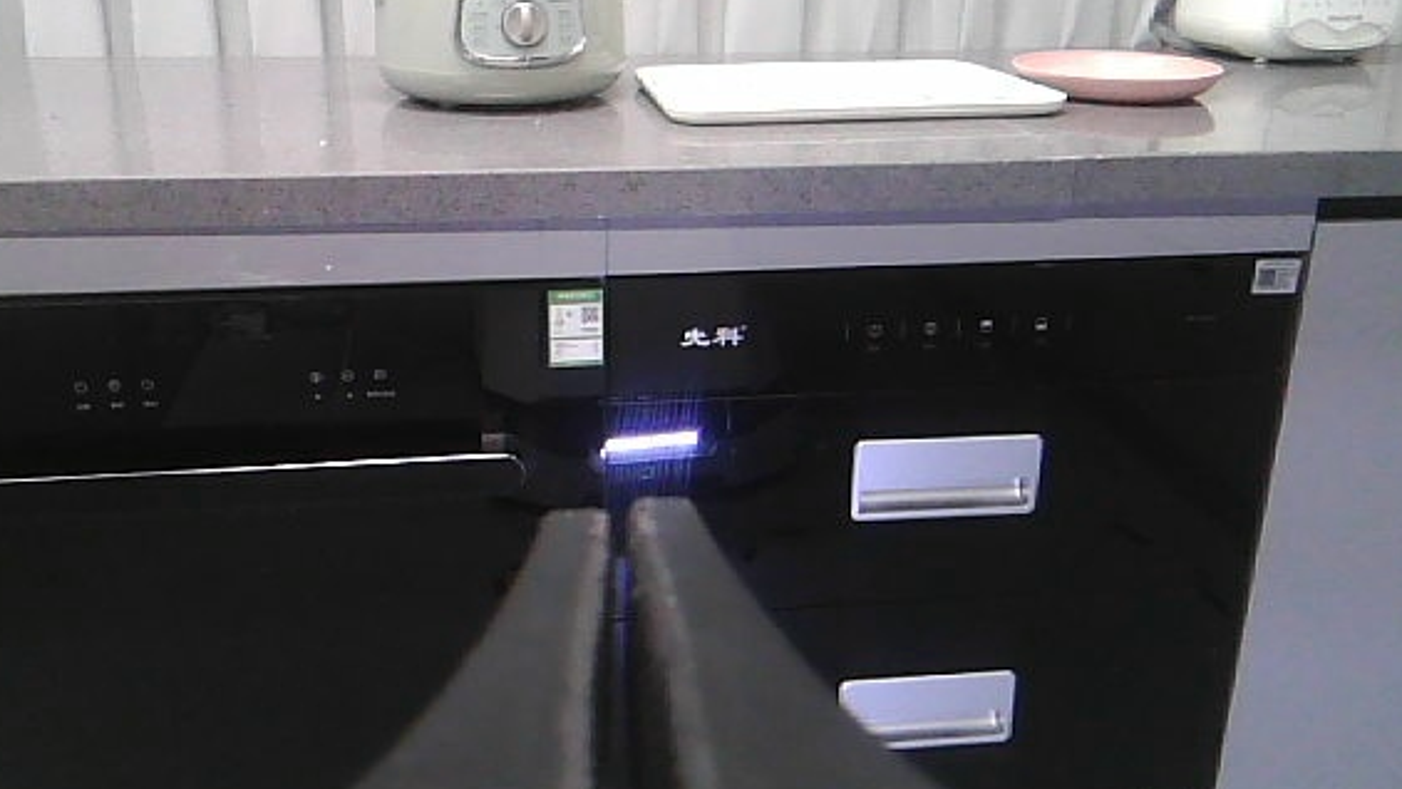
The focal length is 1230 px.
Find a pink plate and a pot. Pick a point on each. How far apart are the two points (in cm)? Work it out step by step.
Pink plate: pixel (1102, 75), depth ≈ 118.2 cm
Pot: pixel (480, 26), depth ≈ 110.0 cm
Offset in the image plane ≈ 58.8 cm
Depth offset = 118.2 − 110.0 = 8.2 cm
Distance = √(offset in the image plane² + depth offset²) = √(58.8² + 8.2²) = 59.4 cm
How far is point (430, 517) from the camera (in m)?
1.02
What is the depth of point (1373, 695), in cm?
118.8
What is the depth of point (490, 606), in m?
1.05
